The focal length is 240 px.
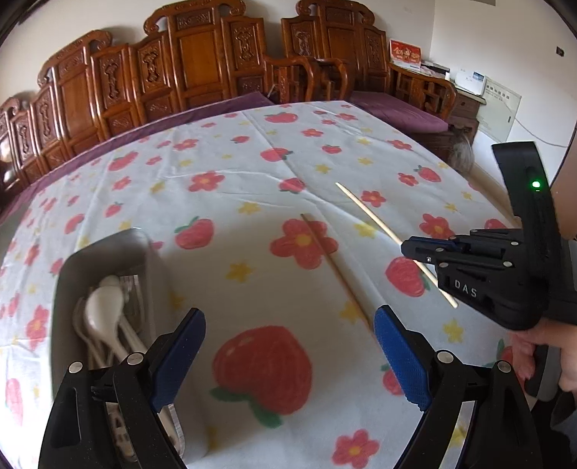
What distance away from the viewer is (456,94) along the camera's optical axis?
796mm

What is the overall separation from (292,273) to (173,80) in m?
1.187

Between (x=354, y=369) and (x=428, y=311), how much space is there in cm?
9.5

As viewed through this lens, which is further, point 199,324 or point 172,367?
point 199,324

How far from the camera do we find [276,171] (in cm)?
34.4

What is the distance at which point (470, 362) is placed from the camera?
147mm

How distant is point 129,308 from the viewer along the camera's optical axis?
0.185 meters

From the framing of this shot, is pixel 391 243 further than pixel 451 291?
Yes

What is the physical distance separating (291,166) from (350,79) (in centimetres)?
56.1

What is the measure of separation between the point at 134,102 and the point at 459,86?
79.80 inches

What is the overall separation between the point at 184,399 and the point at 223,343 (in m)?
0.061

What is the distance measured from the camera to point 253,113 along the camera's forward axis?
54.1 centimetres

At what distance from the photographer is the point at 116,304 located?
0.528 ft

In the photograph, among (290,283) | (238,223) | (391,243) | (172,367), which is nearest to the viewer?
(172,367)

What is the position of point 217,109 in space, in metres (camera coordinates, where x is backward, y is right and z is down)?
(-0.918, -0.318, -0.564)

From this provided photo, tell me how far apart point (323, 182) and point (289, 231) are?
0.351 feet

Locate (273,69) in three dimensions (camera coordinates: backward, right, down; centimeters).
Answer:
(-91.6, -7.2, -78.0)

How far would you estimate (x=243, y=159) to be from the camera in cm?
37.3

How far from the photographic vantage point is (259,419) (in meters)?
0.133

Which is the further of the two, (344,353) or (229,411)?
(344,353)

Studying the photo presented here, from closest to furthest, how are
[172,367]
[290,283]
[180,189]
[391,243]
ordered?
[172,367]
[290,283]
[391,243]
[180,189]

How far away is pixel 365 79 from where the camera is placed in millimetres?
1177

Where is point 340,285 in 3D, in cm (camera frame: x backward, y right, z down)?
(-21.3, 4.9, 4.7)
